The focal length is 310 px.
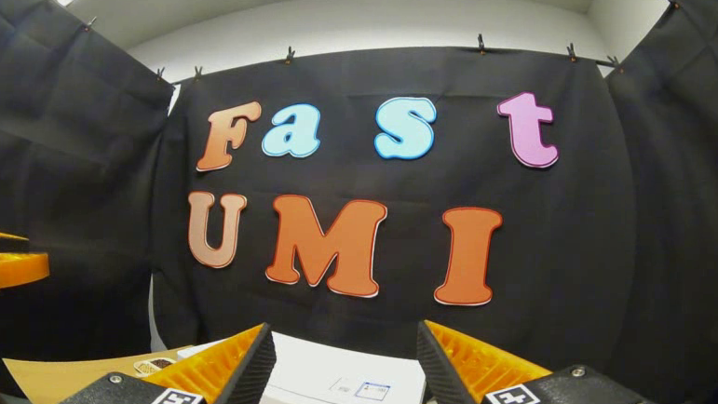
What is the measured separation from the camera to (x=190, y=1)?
1.492 meters

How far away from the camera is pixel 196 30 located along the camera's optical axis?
177.0 centimetres

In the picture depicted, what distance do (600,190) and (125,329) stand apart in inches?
69.72

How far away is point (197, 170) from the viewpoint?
3.207 feet

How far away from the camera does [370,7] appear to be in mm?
1588

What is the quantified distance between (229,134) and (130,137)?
1.636 ft

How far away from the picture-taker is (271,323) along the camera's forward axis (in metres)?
0.788

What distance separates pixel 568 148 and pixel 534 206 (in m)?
0.231

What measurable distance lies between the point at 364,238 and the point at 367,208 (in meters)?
0.091

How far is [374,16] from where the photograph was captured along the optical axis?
1.562m

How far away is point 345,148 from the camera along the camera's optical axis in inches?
33.18

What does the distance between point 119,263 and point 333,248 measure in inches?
35.11

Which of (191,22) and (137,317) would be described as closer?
(137,317)

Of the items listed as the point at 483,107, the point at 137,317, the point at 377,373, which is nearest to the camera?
the point at 377,373

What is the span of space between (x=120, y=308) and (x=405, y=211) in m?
1.182

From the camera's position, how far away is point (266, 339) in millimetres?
133

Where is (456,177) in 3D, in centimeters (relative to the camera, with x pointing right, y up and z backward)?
(25.3, 7.1, -73.6)

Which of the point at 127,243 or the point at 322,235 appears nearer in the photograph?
the point at 322,235

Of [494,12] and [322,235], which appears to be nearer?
[322,235]

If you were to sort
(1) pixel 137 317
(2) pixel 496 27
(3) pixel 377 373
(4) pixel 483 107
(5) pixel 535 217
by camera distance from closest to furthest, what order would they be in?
1. (3) pixel 377 373
2. (5) pixel 535 217
3. (4) pixel 483 107
4. (1) pixel 137 317
5. (2) pixel 496 27

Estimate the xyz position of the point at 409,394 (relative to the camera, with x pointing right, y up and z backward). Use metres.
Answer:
(0.084, -0.345, -0.373)

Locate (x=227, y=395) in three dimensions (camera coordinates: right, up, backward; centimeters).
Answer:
(-4.5, -7.9, -7.6)

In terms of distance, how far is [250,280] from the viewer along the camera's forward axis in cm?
82.6
